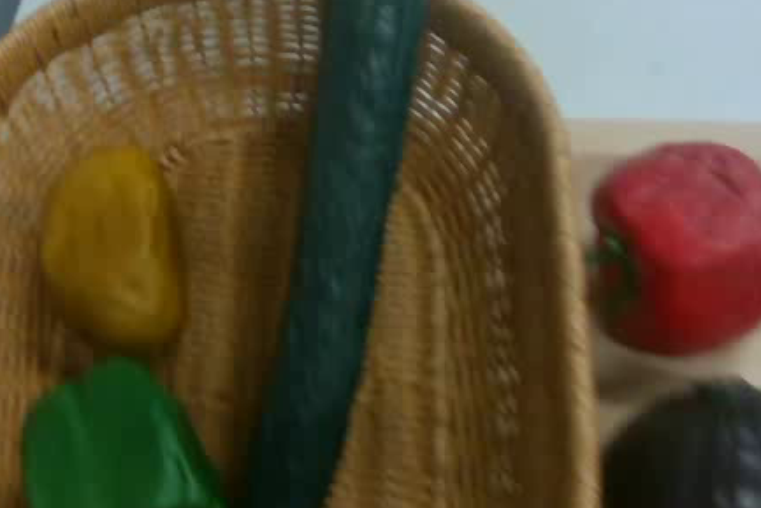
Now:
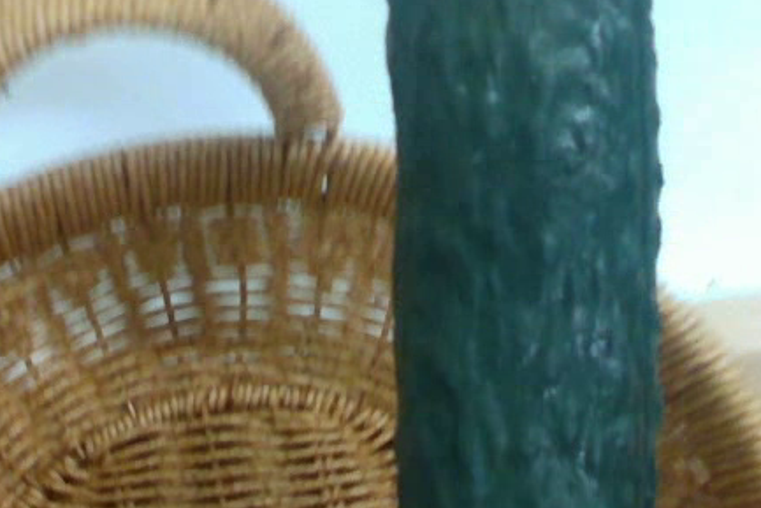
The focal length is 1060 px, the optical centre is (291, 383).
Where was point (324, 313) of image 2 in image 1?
hidden
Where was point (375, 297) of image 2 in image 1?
hidden
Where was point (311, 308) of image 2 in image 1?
hidden
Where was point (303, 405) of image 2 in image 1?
hidden
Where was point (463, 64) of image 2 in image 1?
out of view
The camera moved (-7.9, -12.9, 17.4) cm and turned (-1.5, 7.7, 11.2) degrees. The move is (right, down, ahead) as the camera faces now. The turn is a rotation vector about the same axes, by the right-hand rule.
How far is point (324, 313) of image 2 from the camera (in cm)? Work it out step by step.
Same point in image 1: hidden, so can't triangulate
Depth ≈ 31.6 cm
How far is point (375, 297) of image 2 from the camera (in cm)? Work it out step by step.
Same point in image 1: hidden, so can't triangulate
Depth ≈ 31.1 cm
